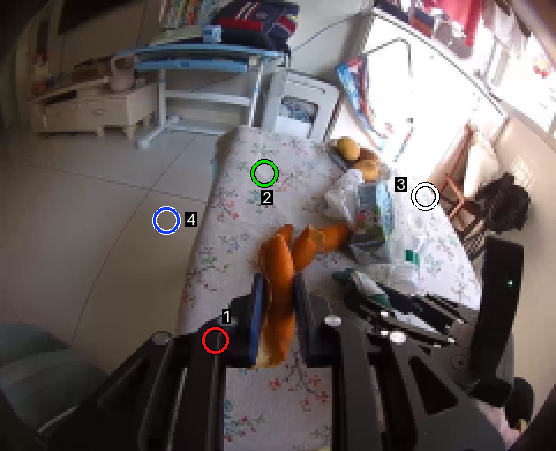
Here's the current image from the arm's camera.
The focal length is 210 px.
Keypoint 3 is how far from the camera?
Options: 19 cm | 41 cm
41 cm
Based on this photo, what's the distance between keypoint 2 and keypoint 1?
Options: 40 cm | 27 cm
27 cm
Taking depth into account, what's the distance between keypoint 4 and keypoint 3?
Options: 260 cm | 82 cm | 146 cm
82 cm
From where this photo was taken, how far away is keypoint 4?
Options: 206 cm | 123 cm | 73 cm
73 cm
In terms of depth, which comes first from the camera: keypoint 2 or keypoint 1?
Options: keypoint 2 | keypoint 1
keypoint 1
